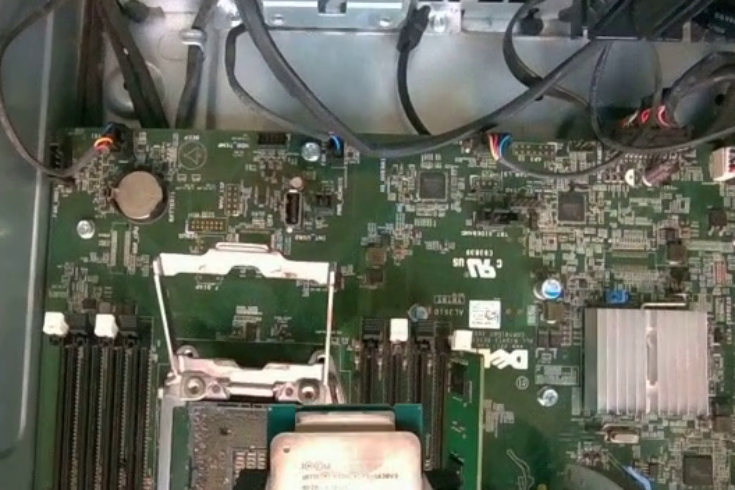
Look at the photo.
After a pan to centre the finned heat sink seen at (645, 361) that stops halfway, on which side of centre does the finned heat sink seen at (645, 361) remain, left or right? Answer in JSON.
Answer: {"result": "right"}
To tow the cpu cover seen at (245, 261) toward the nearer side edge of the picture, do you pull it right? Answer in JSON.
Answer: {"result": "no"}
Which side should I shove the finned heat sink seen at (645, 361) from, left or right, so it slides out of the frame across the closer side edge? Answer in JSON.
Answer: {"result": "left"}
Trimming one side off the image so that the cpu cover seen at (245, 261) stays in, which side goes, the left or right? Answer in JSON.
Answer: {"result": "right"}
